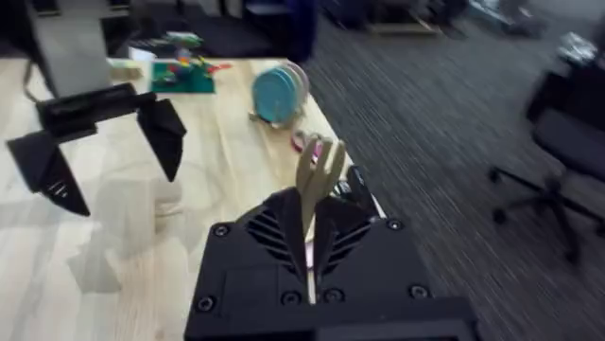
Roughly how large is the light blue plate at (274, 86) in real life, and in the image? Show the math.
Real size ≈ 12.1 cm
Opposite edges: (274, 68), (274, 122)
Apparent size = 122 - 68 = 54 px
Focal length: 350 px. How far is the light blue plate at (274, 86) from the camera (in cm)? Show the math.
Distance from the camera = focal length · real size / apparent size = 350 · 12.1 / 54 = 78.4 cm
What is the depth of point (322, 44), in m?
3.223
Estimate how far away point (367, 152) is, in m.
2.129
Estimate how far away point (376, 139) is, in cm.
224.4
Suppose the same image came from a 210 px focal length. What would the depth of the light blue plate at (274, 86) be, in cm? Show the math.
Distance from the camera = focal length · real size / apparent size = 210 · 12.1 / 54 = 47.1 cm
